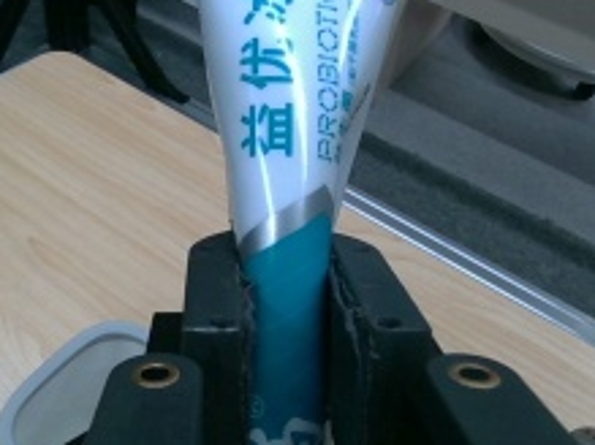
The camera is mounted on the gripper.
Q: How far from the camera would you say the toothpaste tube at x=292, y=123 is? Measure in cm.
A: About 9.2 cm.
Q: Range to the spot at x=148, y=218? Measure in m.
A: About 0.429 m.
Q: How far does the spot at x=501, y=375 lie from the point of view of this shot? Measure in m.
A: About 0.073 m.
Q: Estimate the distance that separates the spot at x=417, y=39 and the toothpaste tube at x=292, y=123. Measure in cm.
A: About 171.1 cm.
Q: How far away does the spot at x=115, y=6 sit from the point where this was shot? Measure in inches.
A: About 51.7 in.
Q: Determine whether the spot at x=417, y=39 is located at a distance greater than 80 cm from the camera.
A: Yes.
